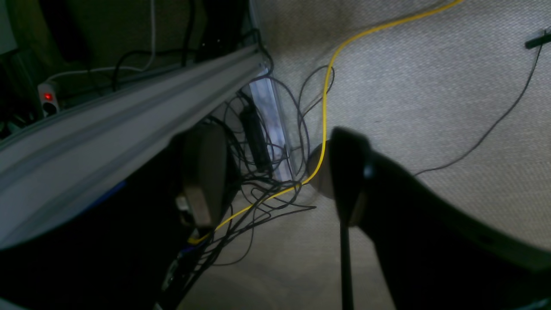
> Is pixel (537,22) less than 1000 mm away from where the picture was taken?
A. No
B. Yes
B
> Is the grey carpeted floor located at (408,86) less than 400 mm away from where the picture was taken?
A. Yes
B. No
B
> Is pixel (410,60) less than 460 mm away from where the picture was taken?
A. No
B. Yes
A
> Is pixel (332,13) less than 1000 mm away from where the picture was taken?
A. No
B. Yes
B
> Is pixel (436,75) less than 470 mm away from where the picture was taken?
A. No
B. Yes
A
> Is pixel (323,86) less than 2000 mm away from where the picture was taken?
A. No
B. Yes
B
